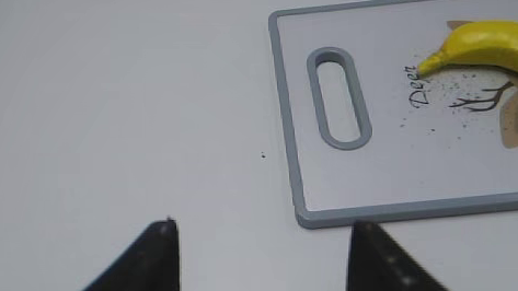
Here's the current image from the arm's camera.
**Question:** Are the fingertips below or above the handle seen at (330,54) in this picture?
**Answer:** below

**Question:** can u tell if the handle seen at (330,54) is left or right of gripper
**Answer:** right

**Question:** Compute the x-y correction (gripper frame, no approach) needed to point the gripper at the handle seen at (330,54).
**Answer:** right: 6.2 centimetres, down: 3.7 centimetres

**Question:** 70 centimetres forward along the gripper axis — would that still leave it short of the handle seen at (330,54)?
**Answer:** no

